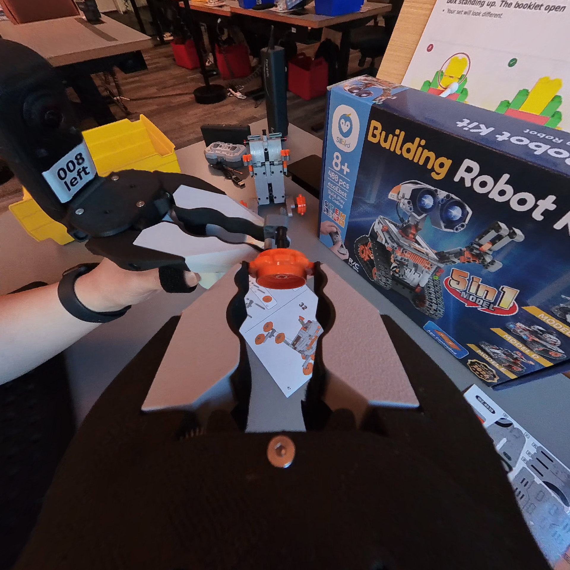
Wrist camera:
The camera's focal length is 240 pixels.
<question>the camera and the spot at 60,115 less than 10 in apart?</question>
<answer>yep</answer>
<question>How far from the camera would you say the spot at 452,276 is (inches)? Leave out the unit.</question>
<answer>9.5</answer>
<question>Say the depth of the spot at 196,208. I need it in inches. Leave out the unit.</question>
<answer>7.2</answer>
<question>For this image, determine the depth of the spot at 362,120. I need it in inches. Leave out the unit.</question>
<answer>9.4</answer>
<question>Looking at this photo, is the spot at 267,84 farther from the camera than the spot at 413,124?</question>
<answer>yep</answer>
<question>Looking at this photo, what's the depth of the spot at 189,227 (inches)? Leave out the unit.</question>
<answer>8.1</answer>
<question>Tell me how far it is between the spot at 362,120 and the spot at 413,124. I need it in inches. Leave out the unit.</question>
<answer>2.2</answer>
